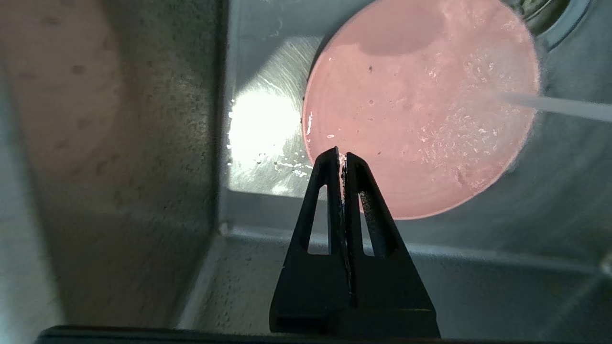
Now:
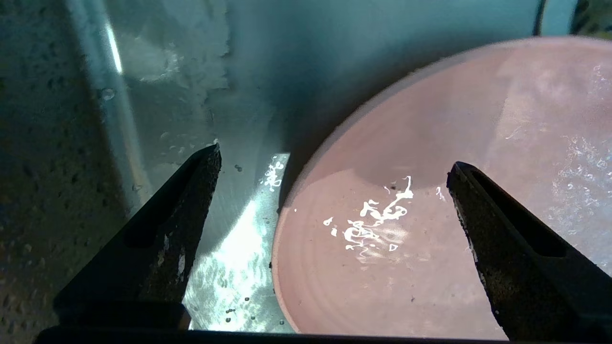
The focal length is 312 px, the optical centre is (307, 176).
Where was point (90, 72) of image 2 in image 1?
out of view
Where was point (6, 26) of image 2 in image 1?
out of view
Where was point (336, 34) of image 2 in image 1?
out of view
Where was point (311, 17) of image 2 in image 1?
out of view
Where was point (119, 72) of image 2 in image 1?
out of view
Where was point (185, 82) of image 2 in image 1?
out of view
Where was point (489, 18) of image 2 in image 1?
out of view
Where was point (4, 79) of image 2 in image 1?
out of view
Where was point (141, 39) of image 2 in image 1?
out of view
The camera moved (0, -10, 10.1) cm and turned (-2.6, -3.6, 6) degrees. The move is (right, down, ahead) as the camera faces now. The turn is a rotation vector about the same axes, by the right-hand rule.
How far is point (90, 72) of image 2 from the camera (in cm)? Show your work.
Match in image 1: out of view, so can't triangulate
Estimated depth ≈ 11.3 cm
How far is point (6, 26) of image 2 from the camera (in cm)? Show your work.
Match in image 1: out of view, so can't triangulate
Estimated depth ≈ 8.8 cm
